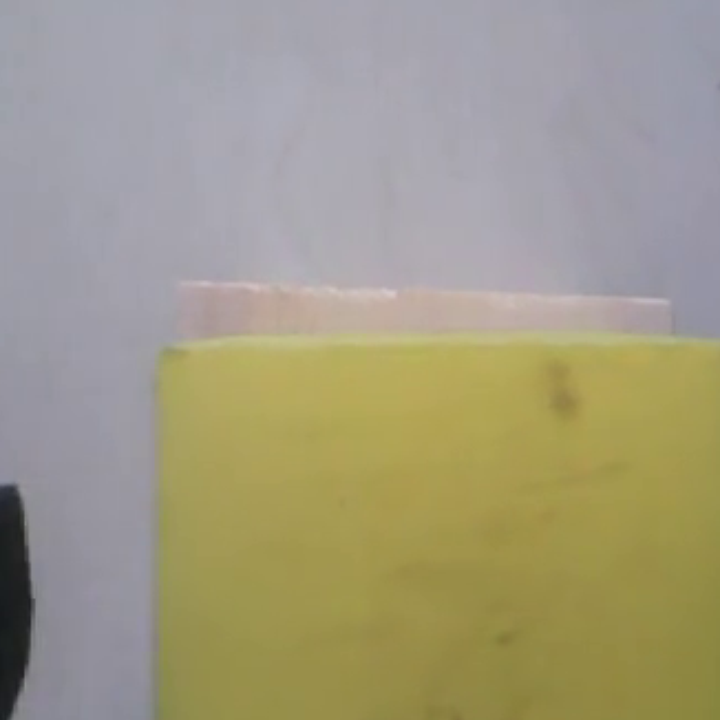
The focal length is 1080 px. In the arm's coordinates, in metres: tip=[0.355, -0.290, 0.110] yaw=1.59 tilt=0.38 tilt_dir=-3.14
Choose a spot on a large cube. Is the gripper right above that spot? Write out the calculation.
Large cube: at (425, 308)
Going straight down, the gripper lands at: (412, 573)
Gap right in the image ≈ 0.004 m
Gap up in the image ≈ 0.029 m
Image right, in the arm's axes = (cos(yaw), sin(yaw)) = (cos(1.59), sin(1.59)) = (-0.019, 1.000)
Image up, in the arm's axes = (-sin(yaw), cos(yaw)) = (-1.000, -0.019)
Move = gap right × image right + gap up × image up = 0.004 × (-0.019, 1.000) + 0.029 × (-1.000, -0.019) = (-0.029, 0.003) m
Target = tip + move = (0.355, -0.290) + (-0.029, 0.003) = (0.326, -0.287) m
Length of the move = √((-0.029)² + 0.003²) = 0.029 m
Lined up (within 0.02 m)? 0.029 ≥ 0.02, so no
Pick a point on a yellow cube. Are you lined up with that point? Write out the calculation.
Yellow cube: at (447, 601)
Going straight down, the gripper lands at: (412, 573)
Gap right in the image ≈ 0.003 m
Gap up in the image ≈ 0.001 m
Image right, in the arm's axes = (cos(yaw), sin(yaw)) = (cos(1.59), sin(1.59)) = (-0.019, 1.000)
Image up, in the arm's axes = (-sin(yaw), cos(yaw)) = (-1.000, -0.019)
Move = gap right × image right + gap up × image up = 0.003 × (-0.019, 1.000) + 0.001 × (-1.000, -0.019) = (-0.001, 0.003) m
Target = tip + move = (0.355, -0.290) + (-0.001, 0.003) = (0.354, -0.287) m
Length of the move = √((-0.001)² + 0.003²) = 0.003 m
Lined up (within 0.02 m)? 0.003 < 0.02, so yes
